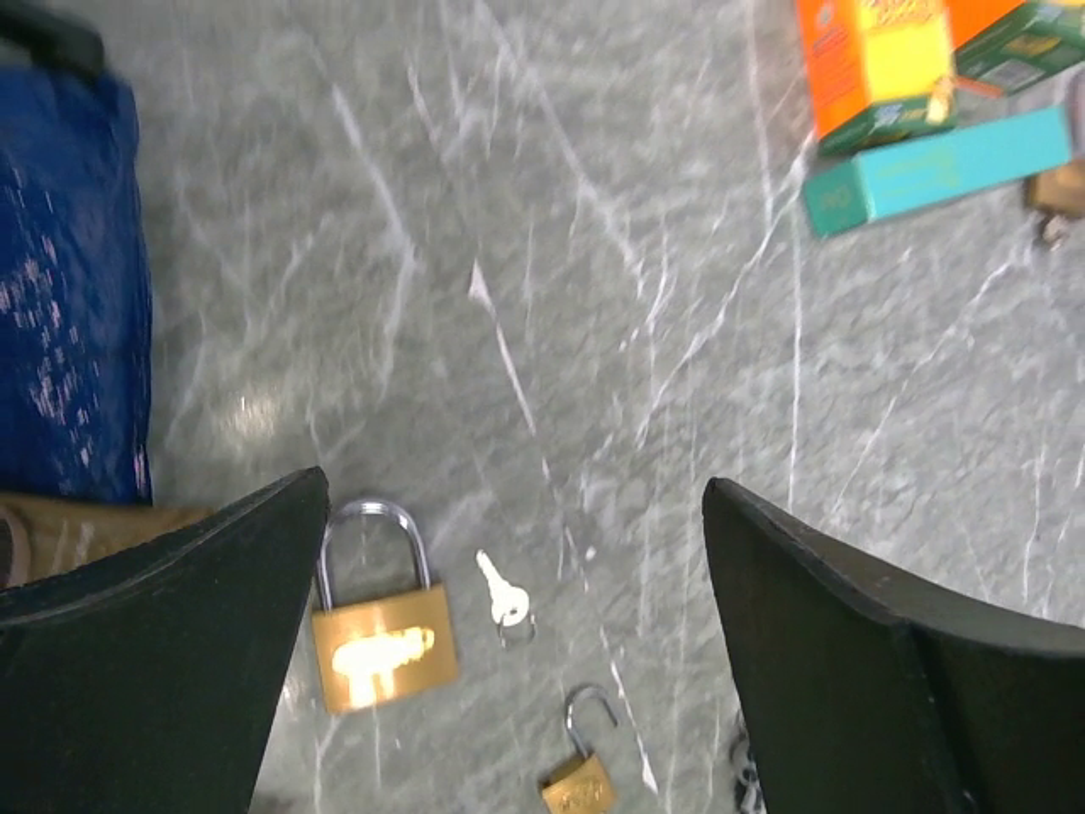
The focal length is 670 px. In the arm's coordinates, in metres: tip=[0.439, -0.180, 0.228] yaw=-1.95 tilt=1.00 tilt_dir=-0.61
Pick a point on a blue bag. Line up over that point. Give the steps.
Blue bag: at (68, 289)
Spot straight below the gripper: (399, 473)
Offset right in the picture ~ -0.132 m
Offset up in the picture ~ 0.069 m
Picture right, in the arm's axes = (cos(yaw), sin(yaw)) = (cos(-1.95), sin(-1.95)) = (-0.370, -0.929)
Picture up, in the arm's axes = (-sin(yaw), cos(yaw)) = (0.929, -0.370)
Move = offset right * picture right + offset up * picture up = -0.132 * (-0.370, -0.929) + 0.069 * (0.929, -0.370) = (0.113, 0.097) m
Target = tip + move = (0.439, -0.180) + (0.113, 0.097) = (0.552, -0.083) m
Length of the move = sqrt(0.113**2 + 0.097**2) = 0.149 m
Already lined up (within 0.02 m)? 0.149 >= 0.02, so no
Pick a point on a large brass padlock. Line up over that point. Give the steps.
Large brass padlock: at (383, 636)
Spot straight below the gripper: (399, 473)
Offset right in the picture ~ -0.007 m
Offset up in the picture ~ -0.080 m
Picture right, in the arm's axes = (cos(yaw), sin(yaw)) = (cos(-1.95), sin(-1.95)) = (-0.370, -0.929)
Picture up, in the arm's axes = (-sin(yaw), cos(yaw)) = (0.929, -0.370)
Move = offset right * picture right + offset up * picture up = -0.007 * (-0.370, -0.929) + (-0.080) * (0.929, -0.370) = (-0.072, 0.036) m
Target = tip + move = (0.439, -0.180) + (-0.072, 0.036) = (0.367, -0.144) m
Length of the move = sqrt((-0.072)**2 + 0.036**2) = 0.080 m
Already lined up (within 0.02 m)? 0.080 >= 0.02, so no
